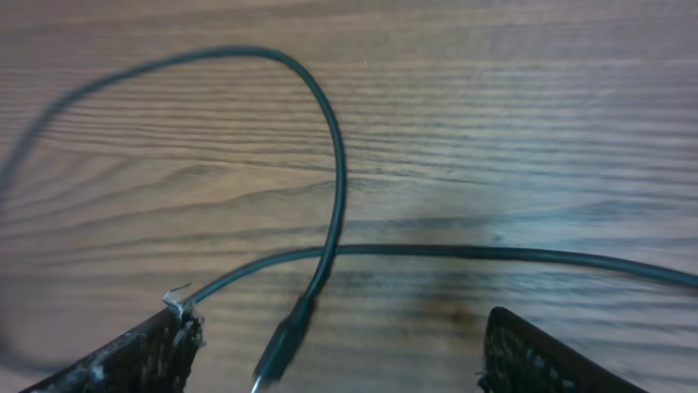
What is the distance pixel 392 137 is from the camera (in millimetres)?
153

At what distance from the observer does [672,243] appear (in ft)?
0.383

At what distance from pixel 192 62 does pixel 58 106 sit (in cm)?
10.2

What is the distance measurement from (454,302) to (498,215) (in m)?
0.037

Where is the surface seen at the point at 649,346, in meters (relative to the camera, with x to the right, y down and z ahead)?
(0.098, 0.049, 0.113)

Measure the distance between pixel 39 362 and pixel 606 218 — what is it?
0.897 feet

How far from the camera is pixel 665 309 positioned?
114 millimetres

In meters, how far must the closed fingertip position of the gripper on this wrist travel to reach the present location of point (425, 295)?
0.052

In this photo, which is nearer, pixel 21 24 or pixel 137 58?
pixel 137 58

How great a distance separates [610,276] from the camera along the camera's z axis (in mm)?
120

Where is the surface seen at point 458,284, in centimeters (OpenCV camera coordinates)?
(4.3, 3.4, 13.4)

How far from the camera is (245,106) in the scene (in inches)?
7.04

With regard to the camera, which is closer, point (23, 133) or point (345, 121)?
point (345, 121)

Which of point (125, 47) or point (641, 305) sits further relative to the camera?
point (125, 47)

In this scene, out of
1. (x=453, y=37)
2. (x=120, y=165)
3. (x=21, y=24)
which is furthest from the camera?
(x=21, y=24)

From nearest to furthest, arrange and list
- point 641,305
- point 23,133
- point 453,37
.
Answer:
point 641,305 < point 453,37 < point 23,133

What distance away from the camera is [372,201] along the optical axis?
15.0 centimetres

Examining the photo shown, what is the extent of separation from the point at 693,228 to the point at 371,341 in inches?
4.60

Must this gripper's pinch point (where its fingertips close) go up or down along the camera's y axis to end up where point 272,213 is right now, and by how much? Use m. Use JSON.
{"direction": "up", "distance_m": 0.026}

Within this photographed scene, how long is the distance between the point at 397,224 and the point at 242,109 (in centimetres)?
9.8

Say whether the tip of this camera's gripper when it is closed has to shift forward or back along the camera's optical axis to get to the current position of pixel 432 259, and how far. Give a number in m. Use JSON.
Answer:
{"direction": "forward", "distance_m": 0.043}

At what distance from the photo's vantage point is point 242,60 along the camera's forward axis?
185 millimetres

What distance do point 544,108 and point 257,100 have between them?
0.129 m

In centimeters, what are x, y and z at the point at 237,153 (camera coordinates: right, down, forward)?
(-5.4, -2.0, 17.5)

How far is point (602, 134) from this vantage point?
0.129m

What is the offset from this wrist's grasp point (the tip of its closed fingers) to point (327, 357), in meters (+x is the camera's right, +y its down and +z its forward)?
(-0.007, 0.031, 0.048)

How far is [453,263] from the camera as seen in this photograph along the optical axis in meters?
0.136
